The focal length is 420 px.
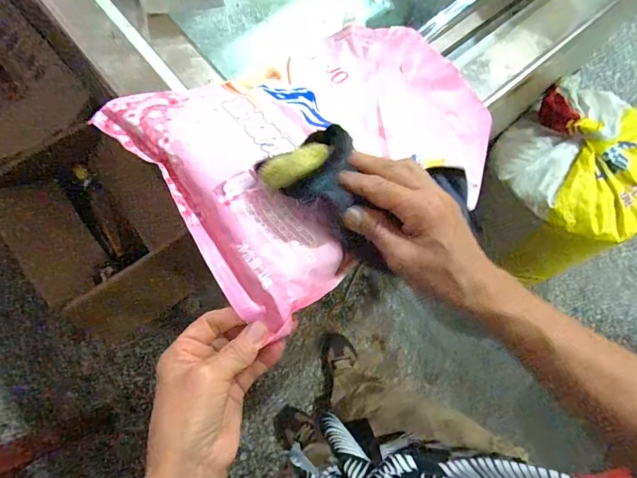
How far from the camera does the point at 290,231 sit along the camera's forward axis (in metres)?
0.314

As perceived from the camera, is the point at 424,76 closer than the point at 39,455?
Yes

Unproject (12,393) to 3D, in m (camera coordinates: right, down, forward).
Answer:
(-0.856, 0.433, 1.153)

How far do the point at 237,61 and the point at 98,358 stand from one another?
107.5cm

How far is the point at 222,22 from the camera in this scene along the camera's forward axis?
468 mm

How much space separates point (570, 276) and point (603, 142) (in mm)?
548

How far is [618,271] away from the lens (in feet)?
4.179

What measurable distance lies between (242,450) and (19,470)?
0.582 m

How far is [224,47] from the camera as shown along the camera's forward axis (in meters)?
0.472

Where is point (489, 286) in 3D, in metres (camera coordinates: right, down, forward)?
(0.116, 0.033, 0.294)

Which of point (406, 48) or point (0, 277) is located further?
point (0, 277)

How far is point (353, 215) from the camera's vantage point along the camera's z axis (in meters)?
0.306

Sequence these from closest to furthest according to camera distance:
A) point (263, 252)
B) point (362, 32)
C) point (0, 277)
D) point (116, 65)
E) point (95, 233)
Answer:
point (263, 252) → point (116, 65) → point (362, 32) → point (95, 233) → point (0, 277)

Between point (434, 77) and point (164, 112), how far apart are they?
26.6 cm

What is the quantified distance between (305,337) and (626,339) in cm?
92.6

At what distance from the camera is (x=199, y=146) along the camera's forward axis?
0.315 metres

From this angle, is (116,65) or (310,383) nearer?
(116,65)

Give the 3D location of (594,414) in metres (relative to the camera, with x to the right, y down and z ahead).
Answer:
(0.180, 0.115, 0.284)

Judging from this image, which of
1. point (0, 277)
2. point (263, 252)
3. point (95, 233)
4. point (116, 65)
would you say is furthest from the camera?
point (0, 277)

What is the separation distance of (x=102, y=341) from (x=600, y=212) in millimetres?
1281

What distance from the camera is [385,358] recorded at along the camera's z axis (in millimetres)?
1230

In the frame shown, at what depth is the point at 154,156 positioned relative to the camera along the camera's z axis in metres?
0.329

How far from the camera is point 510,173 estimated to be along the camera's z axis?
89.4 cm
